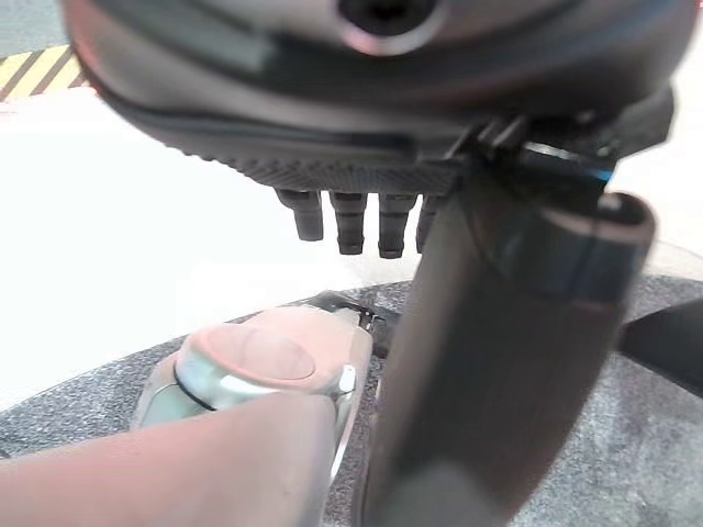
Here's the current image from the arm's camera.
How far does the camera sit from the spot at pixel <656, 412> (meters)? It's 0.535 meters away.
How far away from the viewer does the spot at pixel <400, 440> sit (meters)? Roughly 0.079 meters.
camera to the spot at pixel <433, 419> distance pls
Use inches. Roughly 2.8 inches from the viewpoint.
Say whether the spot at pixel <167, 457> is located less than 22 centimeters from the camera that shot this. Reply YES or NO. YES.
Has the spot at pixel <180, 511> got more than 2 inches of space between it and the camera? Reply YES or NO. YES.
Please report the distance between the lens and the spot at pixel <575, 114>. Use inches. I'd say 2.0 inches.
